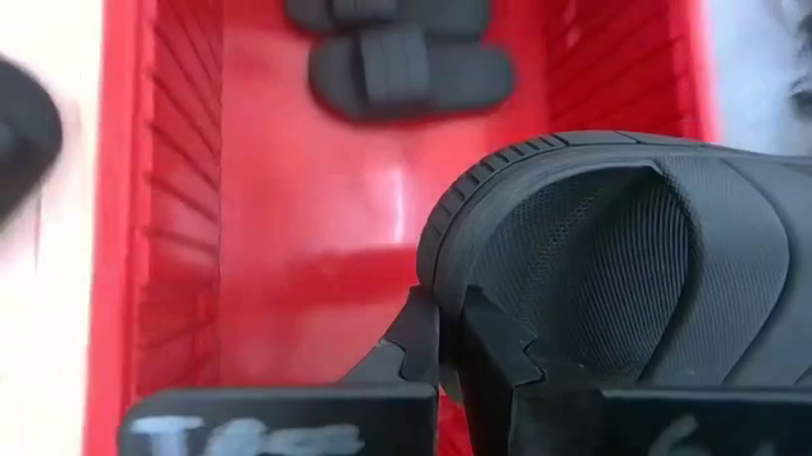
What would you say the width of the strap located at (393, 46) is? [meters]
0.067 m
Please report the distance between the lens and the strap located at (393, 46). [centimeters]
43.2 cm
